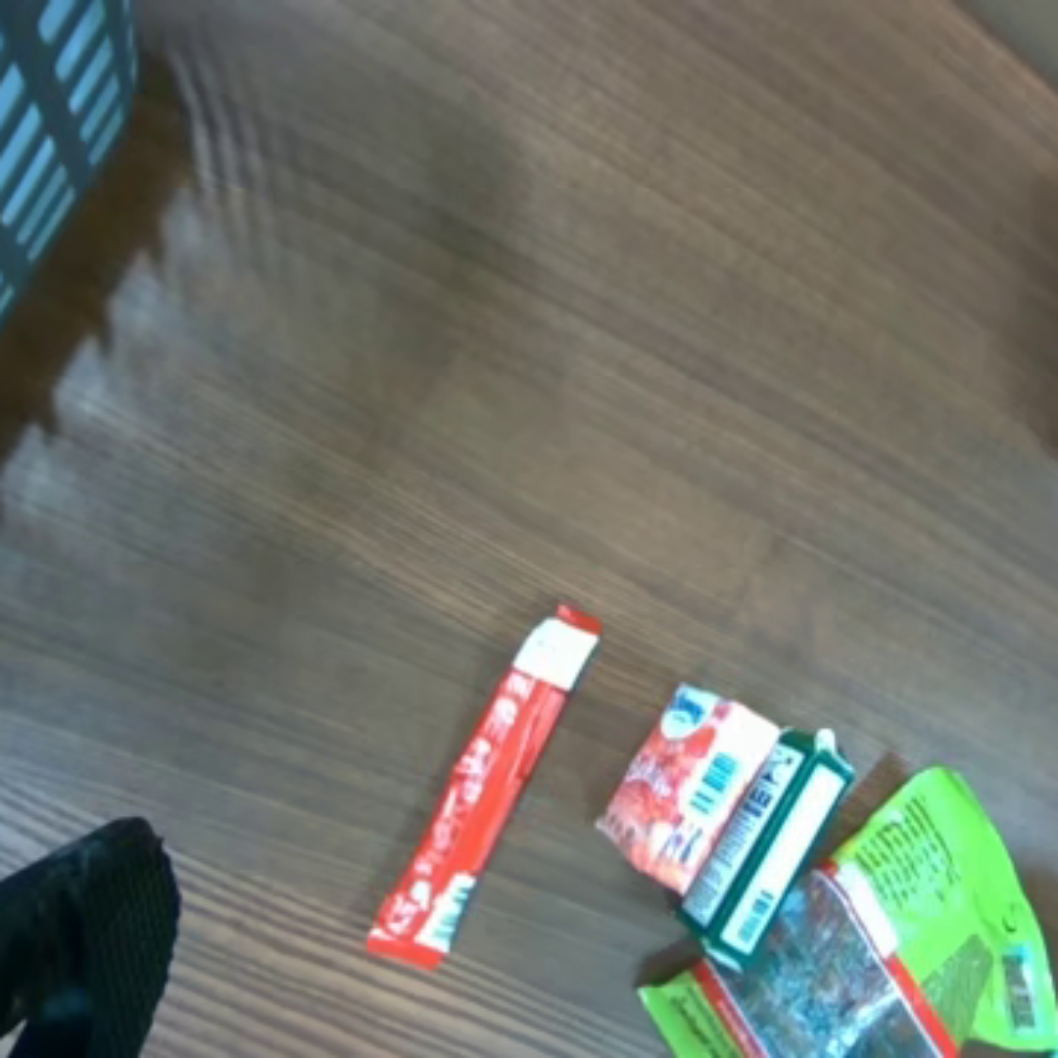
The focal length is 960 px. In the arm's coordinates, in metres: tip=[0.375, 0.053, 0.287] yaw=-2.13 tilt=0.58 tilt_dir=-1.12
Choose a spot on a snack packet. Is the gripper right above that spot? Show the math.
Snack packet: pixel (703, 750)
Spot straight below the gripper: (394, 631)
Gap right in the picture ≈ 0.114 m
Gap up in the picture ≈ -0.044 m
Picture right, in the arm's axes = (cos(yaw), sin(yaw)) = (cos(-2.13), sin(-2.13)) = (-0.531, -0.848)
Picture up, in the arm's axes = (-sin(yaw), cos(yaw)) = (0.848, -0.531)
Move = gap right × picture right + gap up × picture up = 0.114 × (-0.531, -0.848) + (-0.044) × (0.848, -0.531) = (-0.098, -0.073) m
Target = tip + move = (0.375, 0.053) + (-0.098, -0.073) = (0.277, -0.020) m
Distance to move = √((-0.098)² + (-0.073)²) = 0.122 m
Lined up (within 0.02 m)? 0.122 ≥ 0.02, so no
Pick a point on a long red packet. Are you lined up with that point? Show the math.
Long red packet: pixel (418, 921)
Spot straight below the gripper: (394, 631)
Gap right in the picture ≈ 0.011 m
Gap up in the picture ≈ -0.114 m
Picture right, in the arm's axes = (cos(yaw), sin(yaw)) = (cos(-2.13), sin(-2.13)) = (-0.531, -0.848)
Picture up, in the arm's axes = (-sin(yaw), cos(yaw)) = (0.848, -0.531)
Move = gap right × picture right + gap up × picture up = 0.011 × (-0.531, -0.848) + (-0.114) × (0.848, -0.531) = (-0.103, 0.051) m
Target = tip + move = (0.375, 0.053) + (-0.103, 0.051) = (0.272, 0.104) m
Distance to move = √((-0.103)² + 0.051²) = 0.115 m
Lined up (within 0.02 m)? 0.115 ≥ 0.02, so no
